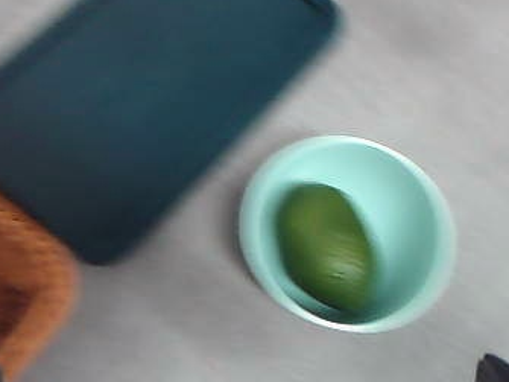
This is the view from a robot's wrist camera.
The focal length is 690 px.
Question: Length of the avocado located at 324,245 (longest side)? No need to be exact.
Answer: Roughly 8 cm

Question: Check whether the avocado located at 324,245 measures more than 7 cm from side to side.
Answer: No

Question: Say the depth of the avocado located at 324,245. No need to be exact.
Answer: Roughly 41 cm

